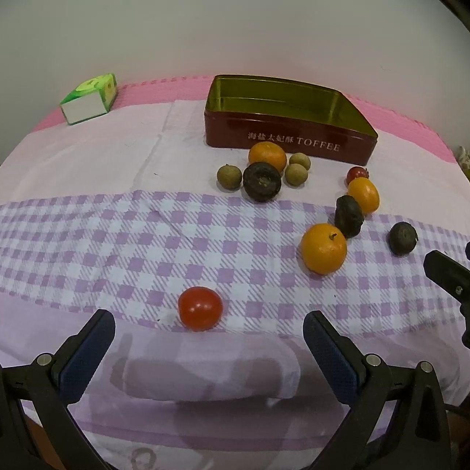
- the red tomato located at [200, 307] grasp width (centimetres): 3.1
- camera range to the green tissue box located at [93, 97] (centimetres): 32.6
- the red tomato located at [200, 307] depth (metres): 0.144
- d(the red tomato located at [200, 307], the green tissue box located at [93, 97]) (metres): 0.439
